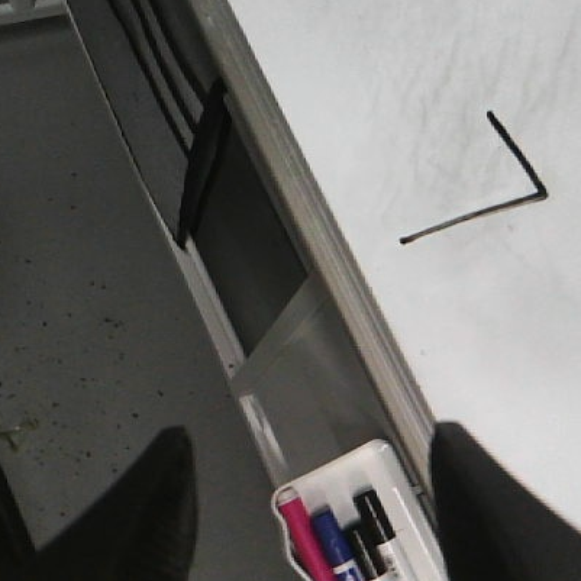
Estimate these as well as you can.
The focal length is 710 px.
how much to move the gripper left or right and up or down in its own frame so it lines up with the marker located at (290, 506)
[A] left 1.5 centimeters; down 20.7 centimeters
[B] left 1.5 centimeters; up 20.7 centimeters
A
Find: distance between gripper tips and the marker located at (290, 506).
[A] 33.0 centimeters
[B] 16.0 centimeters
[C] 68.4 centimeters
A
